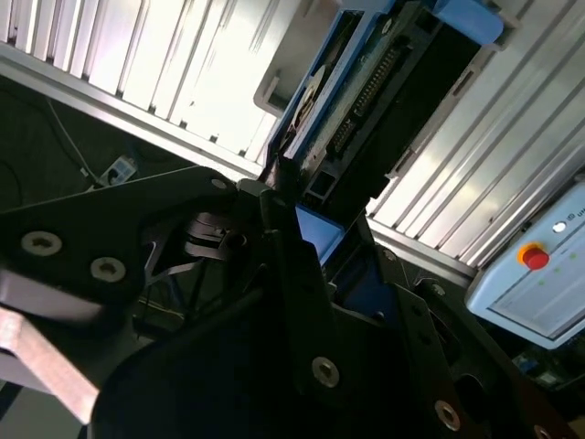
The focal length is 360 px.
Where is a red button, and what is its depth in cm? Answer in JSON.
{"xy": [535, 258], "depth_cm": 48.1}
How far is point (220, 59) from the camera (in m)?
0.410
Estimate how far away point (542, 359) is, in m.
1.771
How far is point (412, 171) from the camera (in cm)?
48.2
